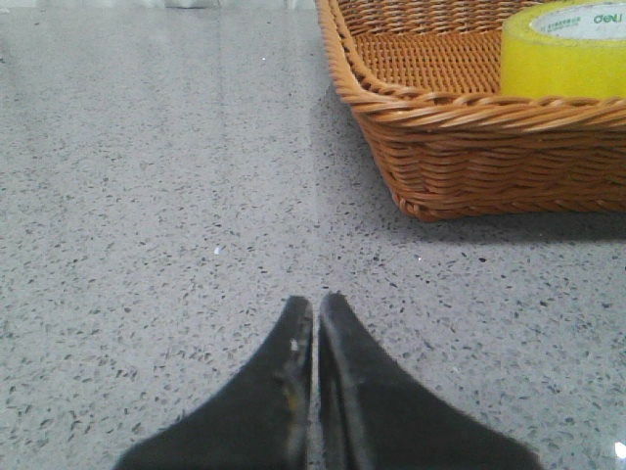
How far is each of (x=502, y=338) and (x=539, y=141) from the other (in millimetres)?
73

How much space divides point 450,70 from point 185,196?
23.5cm

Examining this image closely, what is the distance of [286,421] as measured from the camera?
0.200ft

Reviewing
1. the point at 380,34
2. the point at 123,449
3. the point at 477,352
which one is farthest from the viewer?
the point at 380,34

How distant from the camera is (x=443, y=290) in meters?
0.191

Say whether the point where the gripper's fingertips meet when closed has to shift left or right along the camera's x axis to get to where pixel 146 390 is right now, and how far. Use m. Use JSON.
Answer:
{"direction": "left", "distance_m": 0.053}

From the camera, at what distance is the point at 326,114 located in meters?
0.331

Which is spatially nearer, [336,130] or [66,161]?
[66,161]

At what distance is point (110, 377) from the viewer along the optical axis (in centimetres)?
15.8

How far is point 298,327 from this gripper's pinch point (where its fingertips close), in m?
0.026

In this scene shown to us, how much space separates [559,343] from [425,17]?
35.9 cm

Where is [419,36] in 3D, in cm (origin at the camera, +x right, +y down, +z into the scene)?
(9.7, -16.4, 44.6)

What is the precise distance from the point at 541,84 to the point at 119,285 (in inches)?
8.79

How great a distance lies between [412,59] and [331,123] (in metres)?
0.124

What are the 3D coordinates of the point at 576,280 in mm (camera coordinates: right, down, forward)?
(106, 26, 196)

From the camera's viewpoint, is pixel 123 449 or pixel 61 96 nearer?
pixel 123 449

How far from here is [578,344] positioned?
17.0cm

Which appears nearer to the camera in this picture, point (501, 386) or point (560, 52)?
point (501, 386)

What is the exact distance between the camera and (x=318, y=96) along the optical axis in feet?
1.173

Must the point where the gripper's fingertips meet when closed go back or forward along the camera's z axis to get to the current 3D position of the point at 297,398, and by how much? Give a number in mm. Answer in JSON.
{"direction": "back", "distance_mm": 48}

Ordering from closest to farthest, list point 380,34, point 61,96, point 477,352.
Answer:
point 477,352 → point 61,96 → point 380,34

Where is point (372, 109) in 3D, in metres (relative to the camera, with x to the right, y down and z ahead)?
(0.021, -0.038, 0.173)

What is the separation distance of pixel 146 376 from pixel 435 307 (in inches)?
4.15

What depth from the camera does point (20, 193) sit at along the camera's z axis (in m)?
0.248

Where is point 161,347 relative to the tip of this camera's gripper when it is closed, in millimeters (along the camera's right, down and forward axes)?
(-52, 13, 52)

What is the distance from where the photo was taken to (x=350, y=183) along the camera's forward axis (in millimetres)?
256

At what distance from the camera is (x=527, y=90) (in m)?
0.258
